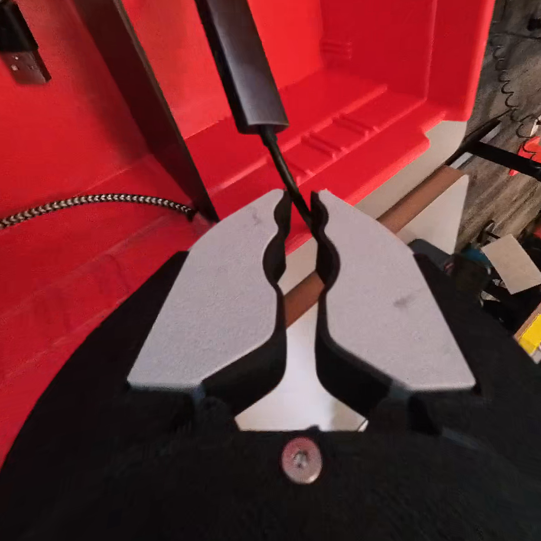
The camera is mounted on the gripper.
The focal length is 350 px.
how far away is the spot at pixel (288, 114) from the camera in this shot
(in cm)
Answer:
19.3 cm.
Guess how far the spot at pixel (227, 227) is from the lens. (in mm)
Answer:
105 mm.
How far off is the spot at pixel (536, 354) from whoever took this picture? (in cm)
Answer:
298.0 cm.
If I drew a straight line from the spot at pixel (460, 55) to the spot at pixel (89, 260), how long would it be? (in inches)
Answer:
7.7 in.
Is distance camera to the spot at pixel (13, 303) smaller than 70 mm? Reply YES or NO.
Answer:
NO.
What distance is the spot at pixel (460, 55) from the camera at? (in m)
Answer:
0.149 m.
